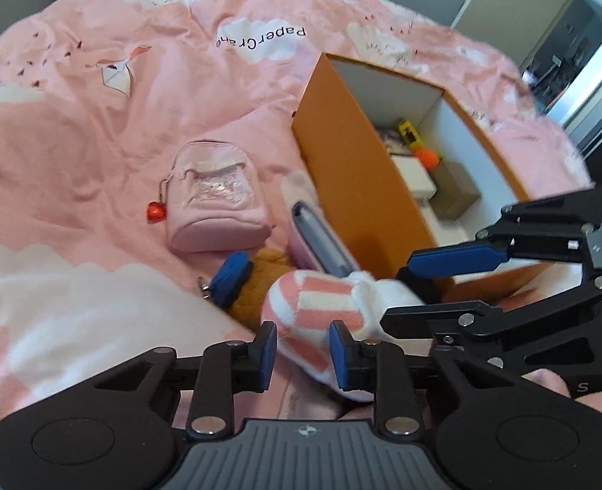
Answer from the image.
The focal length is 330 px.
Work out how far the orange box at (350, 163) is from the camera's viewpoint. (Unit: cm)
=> It's about 28.5 centimetres away.
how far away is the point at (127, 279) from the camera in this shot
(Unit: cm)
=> Around 17.5 centimetres.
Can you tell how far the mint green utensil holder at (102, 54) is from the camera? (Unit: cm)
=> I can't find the mint green utensil holder in this picture.
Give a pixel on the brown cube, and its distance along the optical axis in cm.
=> (456, 189), 35.8 centimetres
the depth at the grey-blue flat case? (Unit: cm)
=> Close to 22.9 centimetres.
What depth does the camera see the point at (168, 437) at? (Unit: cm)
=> The camera is 5.2 centimetres from the point at (168, 437).
